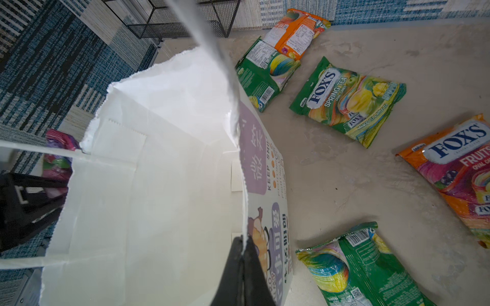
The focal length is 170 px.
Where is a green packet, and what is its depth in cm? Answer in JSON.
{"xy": [349, 100], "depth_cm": 33.2}
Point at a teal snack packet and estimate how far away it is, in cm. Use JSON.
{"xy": [264, 68], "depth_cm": 41.8}
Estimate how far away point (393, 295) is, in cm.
23.2
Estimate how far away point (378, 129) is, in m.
0.32
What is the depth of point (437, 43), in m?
0.35
